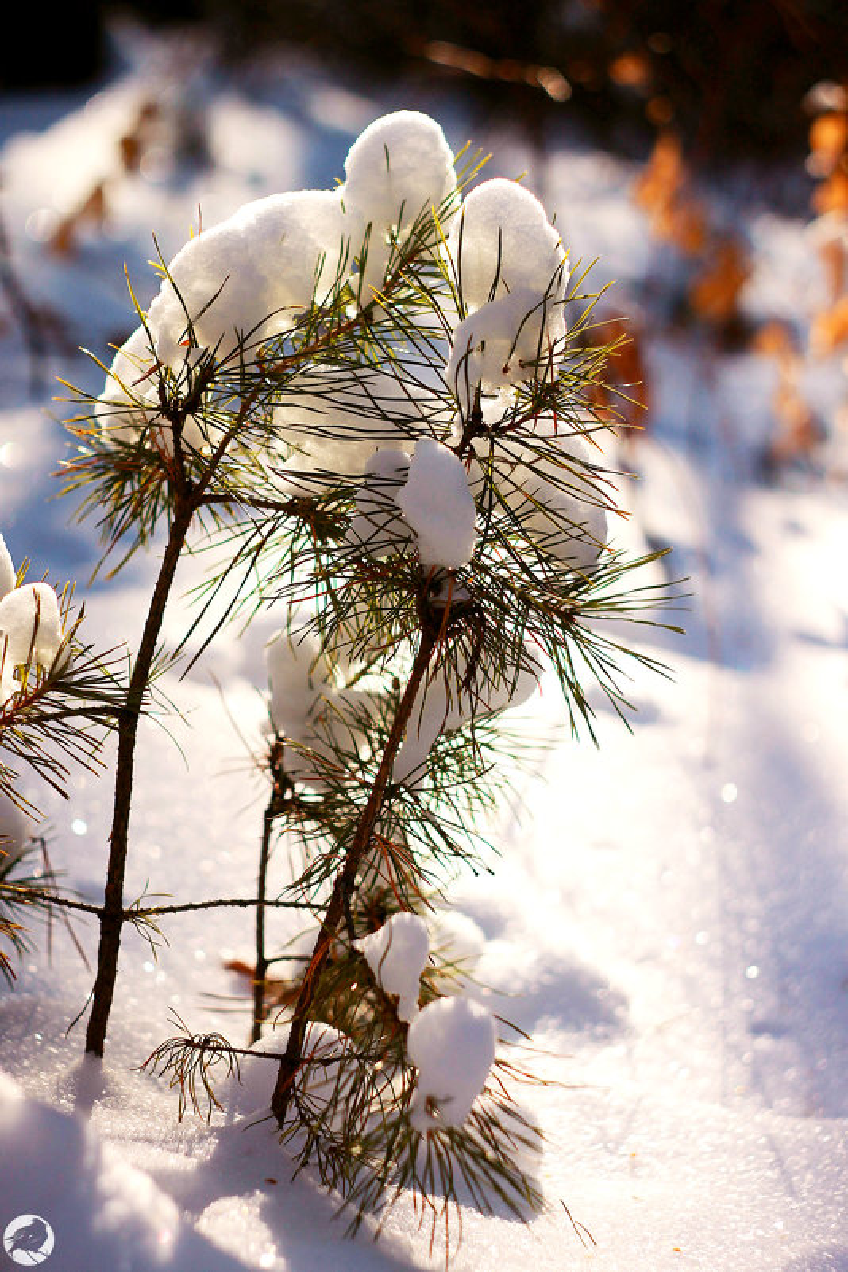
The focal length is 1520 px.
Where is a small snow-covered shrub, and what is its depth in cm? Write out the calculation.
Position in the image: (381, 604)
Opposite edges: (373, 127), (373, 1207)
Span in the image = 1207 - 127 = 1080 px
Physical span ≈ 46.5 cm
Depth = focal length * physical span / span in the image = 1520 * 46.5 / 1080 = 65.4 cm
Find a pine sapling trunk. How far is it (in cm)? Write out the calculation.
Position in the image: (124, 782)
Opposite edges: (91, 1053), (181, 496)
Span in the image = sqrt((181 - 91)^2 + (1053 - 496)^2) = 564 px
Physical span ≈ 25.5 cm
Depth = focal length * physical span / span in the image = 1520 * 25.5 / 564 = 68.7 cm
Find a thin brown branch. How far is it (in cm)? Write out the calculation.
Position in the image: (348, 877)
Opposite edges: (277, 1120), (434, 624)
Span in the image = sqrt((434 - 277)^2 + (1120 - 624)^2) = 520 px
Physical span ≈ 22.7 cm
Depth = focal length * physical span / span in the image = 1520 * 22.7 / 520 = 66.4 cm
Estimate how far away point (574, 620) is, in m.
0.638
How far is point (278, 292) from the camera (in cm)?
64.0
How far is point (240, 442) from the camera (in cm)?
64.9
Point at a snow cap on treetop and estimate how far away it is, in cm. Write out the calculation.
Position in the image: (250, 273)
Opposite edges: (154, 340), (343, 208)
Span in the image = sqrt((343 - 154)^2 + (340 - 208)^2) = 231 px
Physical span ≈ 9.6 cm
Depth = focal length * physical span / span in the image = 1520 * 9.6 / 231 = 63.2 cm
